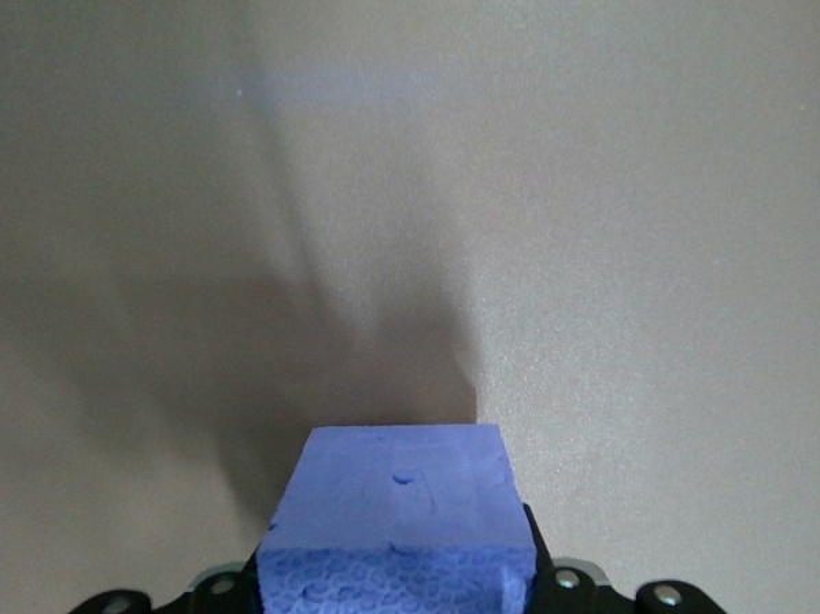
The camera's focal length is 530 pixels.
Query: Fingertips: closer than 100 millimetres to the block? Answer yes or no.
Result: yes
